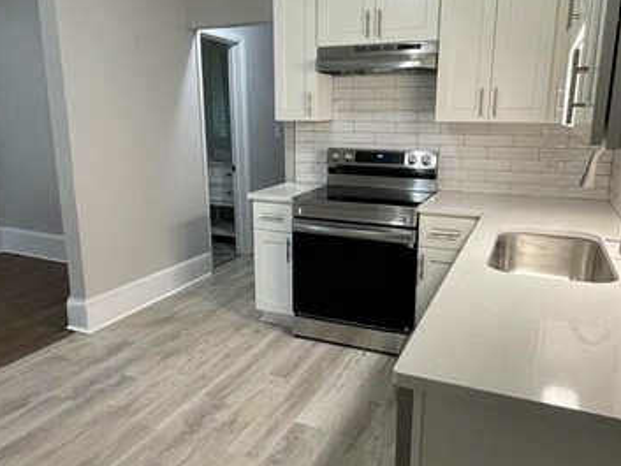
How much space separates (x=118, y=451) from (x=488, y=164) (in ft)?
8.38

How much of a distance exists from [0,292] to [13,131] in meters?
1.77

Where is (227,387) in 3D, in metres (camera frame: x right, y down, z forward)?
(-0.44, 0.82, 2.61)

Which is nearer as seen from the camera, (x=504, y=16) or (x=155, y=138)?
(x=504, y=16)

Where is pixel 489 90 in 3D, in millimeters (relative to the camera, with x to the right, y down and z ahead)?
(978, -777, 2675)

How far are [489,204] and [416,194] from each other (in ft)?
1.75

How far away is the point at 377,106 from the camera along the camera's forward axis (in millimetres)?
3289

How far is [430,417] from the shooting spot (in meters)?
1.02

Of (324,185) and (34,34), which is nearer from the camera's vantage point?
(324,185)

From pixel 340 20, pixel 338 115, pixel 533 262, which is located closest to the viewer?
pixel 533 262

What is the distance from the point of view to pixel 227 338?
317 cm

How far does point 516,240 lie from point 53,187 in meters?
4.26

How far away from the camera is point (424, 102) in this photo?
3.16m

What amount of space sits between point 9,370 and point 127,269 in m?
0.98

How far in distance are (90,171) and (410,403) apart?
8.98 ft

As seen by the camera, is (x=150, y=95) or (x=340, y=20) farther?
(x=150, y=95)

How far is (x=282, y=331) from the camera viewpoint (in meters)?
3.26

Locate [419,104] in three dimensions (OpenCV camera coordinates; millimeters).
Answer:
(705, -830, 3175)

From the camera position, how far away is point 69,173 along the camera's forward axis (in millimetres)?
3062

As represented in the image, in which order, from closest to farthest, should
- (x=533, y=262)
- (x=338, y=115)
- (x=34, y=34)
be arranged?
(x=533, y=262)
(x=338, y=115)
(x=34, y=34)

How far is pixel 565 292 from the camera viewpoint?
1.41 m

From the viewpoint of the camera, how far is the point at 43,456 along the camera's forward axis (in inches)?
81.9

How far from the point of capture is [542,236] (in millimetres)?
2213
